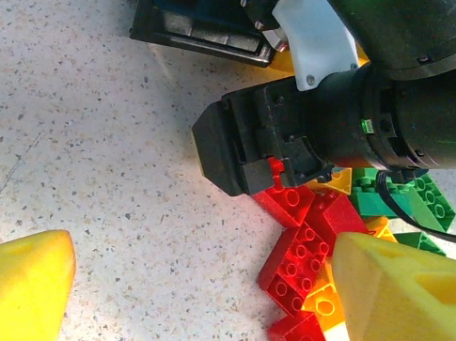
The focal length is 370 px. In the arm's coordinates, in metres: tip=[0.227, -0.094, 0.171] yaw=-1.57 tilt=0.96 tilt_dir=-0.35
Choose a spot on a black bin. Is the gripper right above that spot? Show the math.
Black bin: at (179, 33)
Spot straight below the gripper: (87, 261)
Gap right in the picture ≈ 0.041 m
Gap up in the picture ≈ 0.162 m
Picture right, in the arm's axes = (cos(yaw), sin(yaw)) = (cos(-1.57), sin(-1.57)) = (0.001, -1.000)
Picture up, in the arm's axes = (-sin(yaw), cos(yaw)) = (1.000, 0.001)
Move = gap right × picture right + gap up × picture up = 0.041 × (0.001, -1.000) + 0.162 × (1.000, 0.001) = (0.162, -0.041) m
Target = tip + move = (0.227, -0.094) + (0.162, -0.041) = (0.389, -0.135) m
Length of the move = √(0.162² + (-0.041)²) = 0.167 m
Lined up (within 0.02 m)? 0.167 ≥ 0.02, so no
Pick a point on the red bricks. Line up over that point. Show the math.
Red bricks: at (310, 249)
Spot straight below the gripper: (87, 261)
Gap right in the picture ≈ 0.165 m
Gap up in the picture ≈ 0.013 m
Picture right, in the arm's axes = (cos(yaw), sin(yaw)) = (cos(-1.57), sin(-1.57)) = (0.001, -1.000)
Picture up, in the arm's axes = (-sin(yaw), cos(yaw)) = (1.000, 0.001)
Move = gap right × picture right + gap up × picture up = 0.165 × (0.001, -1.000) + 0.013 × (1.000, 0.001) = (0.013, -0.165) m
Target = tip + move = (0.227, -0.094) + (0.013, -0.165) = (0.240, -0.259) m
Length of the move = √(0.013² + (-0.165)²) = 0.166 m
Already lined up (within 0.02 m)? 0.166 ≥ 0.02, so no
